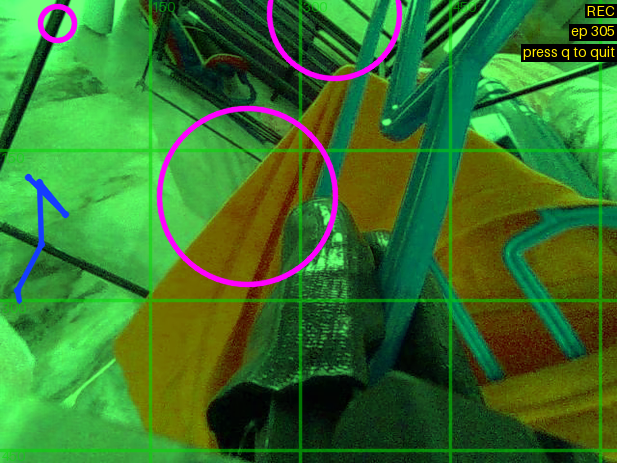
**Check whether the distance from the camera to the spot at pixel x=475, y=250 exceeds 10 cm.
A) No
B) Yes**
B)

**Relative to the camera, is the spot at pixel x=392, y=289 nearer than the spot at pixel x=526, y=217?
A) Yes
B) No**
A)

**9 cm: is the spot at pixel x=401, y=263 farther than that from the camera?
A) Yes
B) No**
B)

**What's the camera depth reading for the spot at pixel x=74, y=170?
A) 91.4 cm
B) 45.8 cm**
A)

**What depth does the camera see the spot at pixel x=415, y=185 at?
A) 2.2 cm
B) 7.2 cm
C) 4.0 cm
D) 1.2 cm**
B)

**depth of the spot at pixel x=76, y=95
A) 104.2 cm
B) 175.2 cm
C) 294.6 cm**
A)

